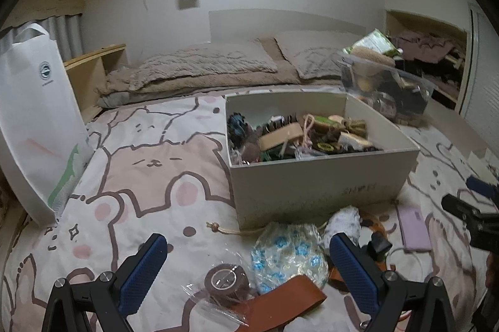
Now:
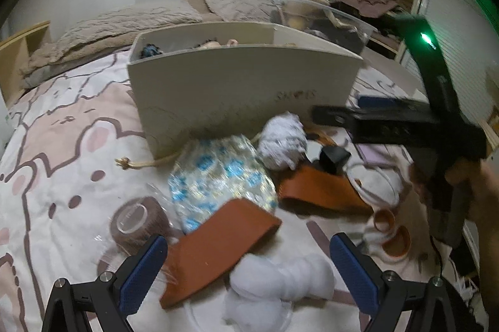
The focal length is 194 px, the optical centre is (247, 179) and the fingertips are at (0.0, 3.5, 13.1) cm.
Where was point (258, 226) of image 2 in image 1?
[310, 298]
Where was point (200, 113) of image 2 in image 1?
[282, 203]
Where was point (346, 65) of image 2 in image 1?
[406, 158]
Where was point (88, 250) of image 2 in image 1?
[178, 289]
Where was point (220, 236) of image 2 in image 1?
[284, 301]
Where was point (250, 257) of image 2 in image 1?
[300, 318]
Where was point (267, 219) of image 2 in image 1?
[317, 294]
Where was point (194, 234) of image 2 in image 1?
[265, 296]
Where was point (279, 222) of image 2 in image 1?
[325, 297]
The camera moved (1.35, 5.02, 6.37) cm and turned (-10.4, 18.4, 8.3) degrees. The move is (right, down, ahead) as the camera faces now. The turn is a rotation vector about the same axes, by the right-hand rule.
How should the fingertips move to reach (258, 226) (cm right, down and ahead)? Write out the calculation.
Same point in image 1: (310, 298)
Lens distortion: too large to triangulate
Estimated depth ≈ 12.9 cm
Right of the camera = (x - centre x) * depth / focal length = (258 - 247) * 12.9 / 194 = 0.7 cm
Down from the camera = (y - centre y) * depth / focal length = (226 - 179) * 12.9 / 194 = 3.1 cm
Offset = (right, down, depth) - fingertips = (0.7, 3.1, 12.9) - (0.0, 3.5, 13.1) = (0.7, -0.4, -0.2) cm
Would closing now pinch that exact spot? yes
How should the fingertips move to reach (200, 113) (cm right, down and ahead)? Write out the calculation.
Same point in image 1: (282, 203)
Lens distortion: too large to triangulate
Estimated depth ≈ 18.7 cm
Right of the camera ≈ -4.8 cm
Down from the camera ≈ -6.8 cm
Offset = (right, down, depth) - fingertips = (-4.8, -6.8, 18.7) - (0.0, 3.5, 13.1) = (-4.8, -10.3, 5.6) cm
Would closing now pinch that exact spot? no
